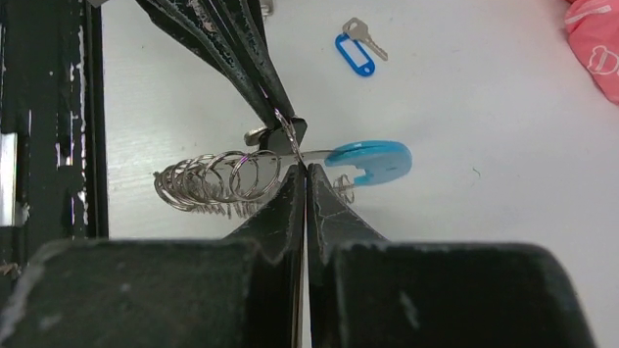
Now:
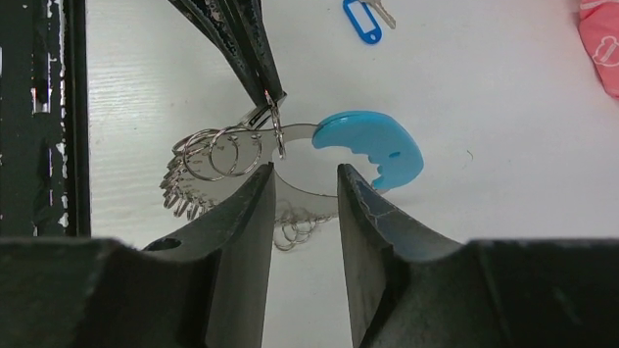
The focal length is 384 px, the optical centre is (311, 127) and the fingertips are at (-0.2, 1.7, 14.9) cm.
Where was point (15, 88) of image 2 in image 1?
[41, 145]
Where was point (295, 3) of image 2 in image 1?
[291, 47]
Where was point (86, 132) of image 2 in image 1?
[105, 180]
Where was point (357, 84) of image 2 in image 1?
[357, 115]
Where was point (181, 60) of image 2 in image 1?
[189, 107]
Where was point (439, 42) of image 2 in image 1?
[431, 68]
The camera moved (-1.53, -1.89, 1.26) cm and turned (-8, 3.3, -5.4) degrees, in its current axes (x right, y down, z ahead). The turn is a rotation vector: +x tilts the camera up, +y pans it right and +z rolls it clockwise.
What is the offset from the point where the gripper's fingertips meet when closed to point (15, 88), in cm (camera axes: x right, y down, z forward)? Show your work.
Match in image 1: (41, 145)
Lens distortion: small
Without the rotation = (41, 145) rotated by (8, -3.3, 5.4) degrees = (6, 63)
Disparity in y = 63 - 88 = -25 px
Pixels from centre = 63 - 127 = -64 px
Depth = (focal length * move down - pixels from centre * move ahead) / disparity = (384 * (-1.89) - (-64) * 1.26) / (-25) = (-725.76 - (-80.64)) / (-25) = -645.12 / (-25) = 25.8 cm
Right of the camera: about -20.2 cm
Down from the camera: about -2.7 cm
From the fingertips = (right, down, depth) - fingertips = (-20.2, -2.7, 25.8) - (-0.2, 1.7, 14.9) = (-20.0, -4.4, 10.9) cm
Would the fingertips close on that exact spot? no
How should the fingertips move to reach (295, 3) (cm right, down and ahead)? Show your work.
Match in image 1: (291, 47)
Lens distortion: small
Without the rotation = (291, 47) rotated by (8, -3.3, 5.4) degrees = (278, -14)
Disparity in x = 278 - 295 = -17 px
Pixels from centre = 278 - 311 = -33 px
Depth = (focal length * move right - pixels from centre * move ahead) / disparity = (384 * (-1.53) - (-33) * 1.26) / (-17) = (-587.52 - (-41.58)) / (-17) = -545.94 / (-17) = 32.1 cm
Right of the camera = (x - centre x) * depth / focal length = (295 - 311) * 32.1 / 384 = -1.3 cm
Down from the camera = (y - centre y) * depth / focal length = (3 - 127) * 32.1 / 384 = -10.4 cm
From the fingertips = (right, down, depth) - fingertips = (-1.3, -10.4, 32.1) - (-0.2, 1.7, 14.9) = (-1.1, -12.1, 17.2) cm
Would the fingertips close on that exact spot? no
